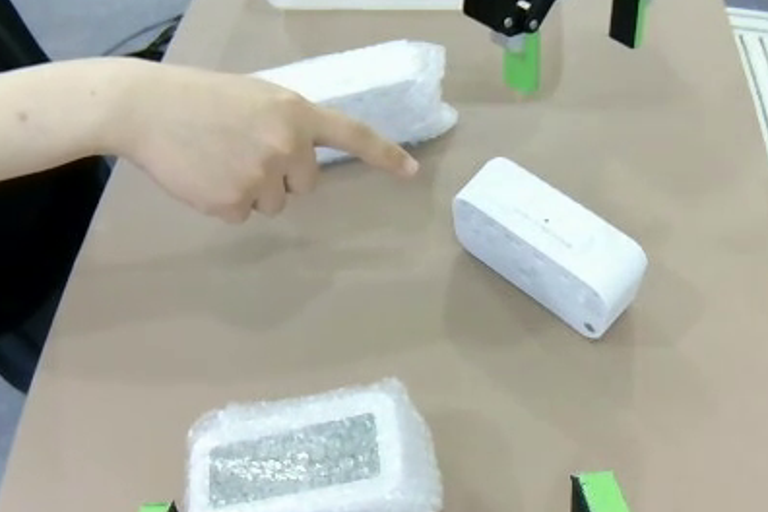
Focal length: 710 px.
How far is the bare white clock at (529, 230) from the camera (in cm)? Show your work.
Real size: about 13.7 cm
Endpoints: (466, 184), (629, 303)
Size in the image = sqrt((629 - 466)^2 + (303 - 184)^2) = 202 px
Depth = focal length * real size / size in the image = 710 * 13.7 / 202 = 48.2 cm
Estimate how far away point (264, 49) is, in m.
0.682
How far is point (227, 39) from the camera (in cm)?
69.9
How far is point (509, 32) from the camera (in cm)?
33.8
